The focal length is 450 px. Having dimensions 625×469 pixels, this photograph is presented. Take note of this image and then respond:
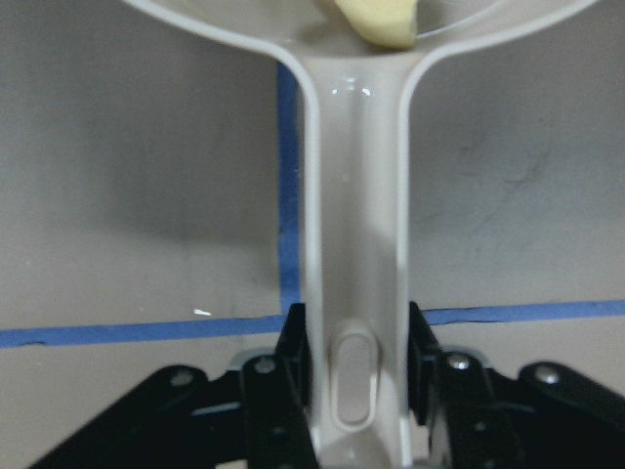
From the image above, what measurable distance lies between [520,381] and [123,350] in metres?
0.187

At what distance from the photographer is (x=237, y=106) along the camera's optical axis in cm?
20.7

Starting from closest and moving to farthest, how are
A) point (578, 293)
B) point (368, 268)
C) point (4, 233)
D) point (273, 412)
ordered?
point (273, 412) < point (368, 268) < point (4, 233) < point (578, 293)

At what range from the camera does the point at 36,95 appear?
19.7 cm

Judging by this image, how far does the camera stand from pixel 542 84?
219 mm

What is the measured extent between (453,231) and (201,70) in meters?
0.143

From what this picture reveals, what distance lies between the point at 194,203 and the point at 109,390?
104 millimetres

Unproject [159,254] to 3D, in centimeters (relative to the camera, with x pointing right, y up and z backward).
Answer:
(-7.5, -1.0, -21.6)

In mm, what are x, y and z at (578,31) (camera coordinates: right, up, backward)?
(126, 97, -216)

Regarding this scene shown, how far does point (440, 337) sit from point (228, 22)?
7.09 inches

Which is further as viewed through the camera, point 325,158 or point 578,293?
point 578,293

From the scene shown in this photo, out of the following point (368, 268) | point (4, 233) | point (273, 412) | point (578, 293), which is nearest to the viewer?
point (273, 412)

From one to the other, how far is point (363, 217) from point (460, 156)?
3.62 inches

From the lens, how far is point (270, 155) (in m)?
0.213

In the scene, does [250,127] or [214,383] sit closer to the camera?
[214,383]

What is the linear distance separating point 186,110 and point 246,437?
0.159 metres

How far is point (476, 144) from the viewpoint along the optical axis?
221 mm

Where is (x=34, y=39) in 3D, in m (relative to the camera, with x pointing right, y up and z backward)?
(-0.121, 0.083, -0.193)

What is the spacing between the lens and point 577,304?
9.58 inches

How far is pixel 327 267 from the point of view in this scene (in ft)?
0.513

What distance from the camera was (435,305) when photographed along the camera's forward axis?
0.771 ft

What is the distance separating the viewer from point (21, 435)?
0.224 metres

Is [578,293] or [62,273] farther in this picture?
[578,293]
